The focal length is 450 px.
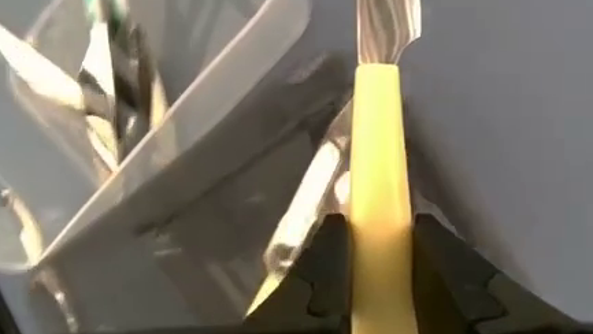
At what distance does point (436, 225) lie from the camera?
0.306 ft

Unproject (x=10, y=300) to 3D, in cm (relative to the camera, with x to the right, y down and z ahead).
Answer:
(-19.9, 9.4, 33.1)

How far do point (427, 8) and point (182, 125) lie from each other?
0.15 meters

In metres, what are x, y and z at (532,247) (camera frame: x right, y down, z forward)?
(0.127, 0.043, 0.227)

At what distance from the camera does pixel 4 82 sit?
30.1cm

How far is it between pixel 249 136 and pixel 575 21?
0.18 m

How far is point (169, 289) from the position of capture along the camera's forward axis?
0.961 feet

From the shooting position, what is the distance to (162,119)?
0.899ft

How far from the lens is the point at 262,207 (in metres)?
0.27

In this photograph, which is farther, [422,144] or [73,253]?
[73,253]

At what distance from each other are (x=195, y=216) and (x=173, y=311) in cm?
6.7

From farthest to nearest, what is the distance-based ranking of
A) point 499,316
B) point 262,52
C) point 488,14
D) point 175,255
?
point 175,255 > point 262,52 > point 488,14 > point 499,316

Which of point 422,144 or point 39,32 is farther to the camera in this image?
point 39,32

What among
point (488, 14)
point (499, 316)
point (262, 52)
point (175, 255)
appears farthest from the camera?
point (175, 255)

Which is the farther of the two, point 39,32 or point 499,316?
point 39,32

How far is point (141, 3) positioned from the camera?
26.8 centimetres

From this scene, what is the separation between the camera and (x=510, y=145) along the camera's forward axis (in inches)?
8.76

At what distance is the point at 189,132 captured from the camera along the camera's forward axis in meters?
0.27

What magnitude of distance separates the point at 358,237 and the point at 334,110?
164mm

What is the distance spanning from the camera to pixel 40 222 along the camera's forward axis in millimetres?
312

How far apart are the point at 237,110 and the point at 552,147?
0.565ft

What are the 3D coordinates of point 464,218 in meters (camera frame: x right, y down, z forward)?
(0.092, 0.028, 0.235)
